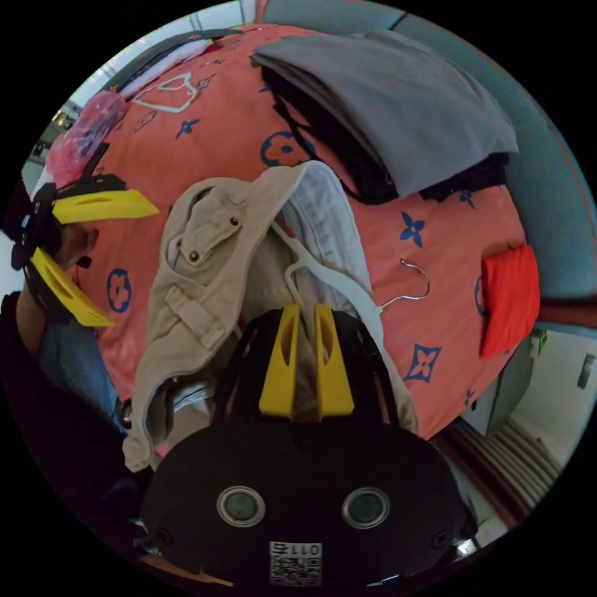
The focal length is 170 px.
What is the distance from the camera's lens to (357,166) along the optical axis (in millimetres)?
166

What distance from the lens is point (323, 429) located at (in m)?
0.048

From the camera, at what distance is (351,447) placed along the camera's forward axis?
0.042m

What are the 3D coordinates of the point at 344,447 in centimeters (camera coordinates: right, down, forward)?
(1.4, 4.4, 4.2)

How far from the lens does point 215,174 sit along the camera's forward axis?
0.176m

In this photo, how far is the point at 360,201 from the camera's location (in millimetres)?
190

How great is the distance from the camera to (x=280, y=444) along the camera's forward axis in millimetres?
43

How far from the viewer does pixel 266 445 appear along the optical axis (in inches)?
1.68

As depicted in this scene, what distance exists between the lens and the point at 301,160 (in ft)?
0.600

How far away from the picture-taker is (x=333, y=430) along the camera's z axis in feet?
0.155
